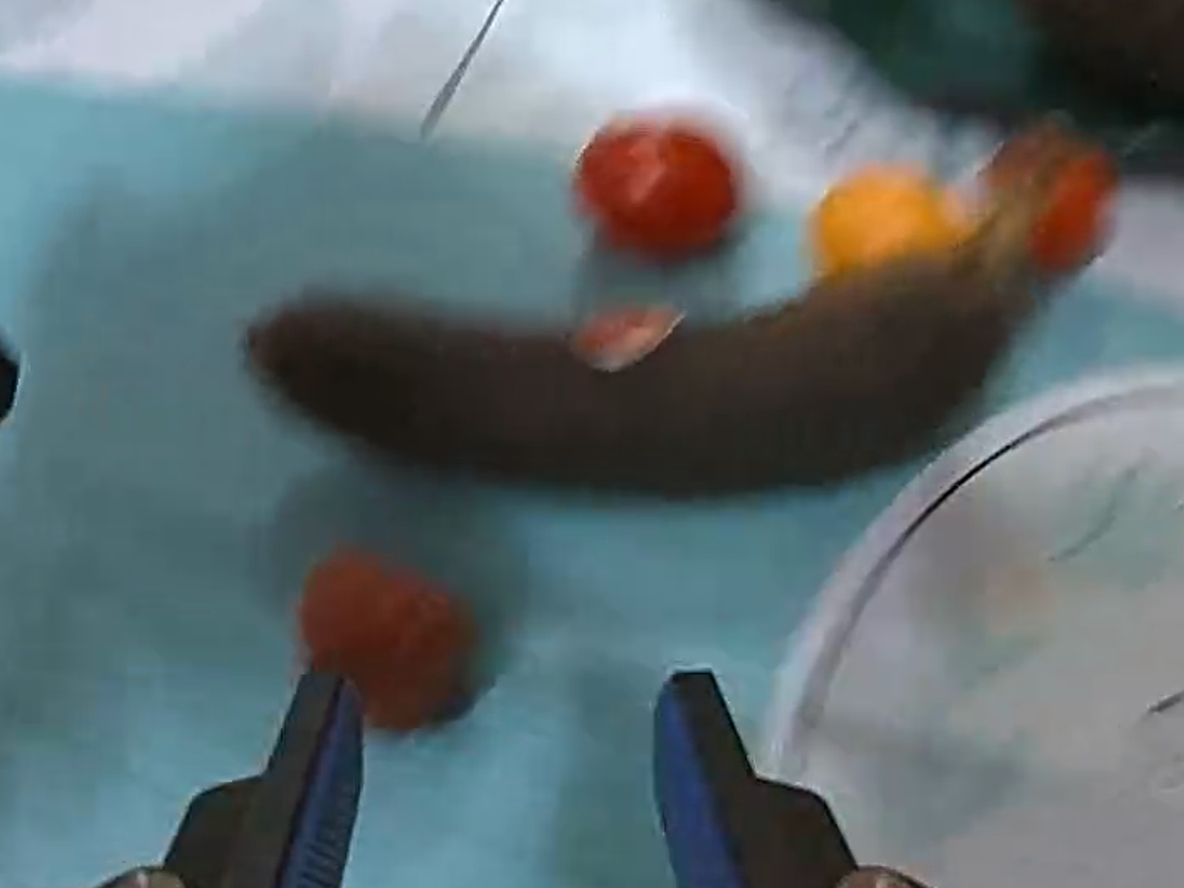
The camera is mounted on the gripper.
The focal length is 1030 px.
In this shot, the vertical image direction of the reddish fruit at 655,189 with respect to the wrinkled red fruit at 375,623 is up.
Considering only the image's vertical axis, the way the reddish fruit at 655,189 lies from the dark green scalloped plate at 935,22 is down.
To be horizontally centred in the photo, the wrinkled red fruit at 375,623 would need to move right.
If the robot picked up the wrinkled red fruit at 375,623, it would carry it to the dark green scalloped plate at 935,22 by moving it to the right in the frame.
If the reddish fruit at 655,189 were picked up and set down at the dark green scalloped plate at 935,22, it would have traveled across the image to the right.
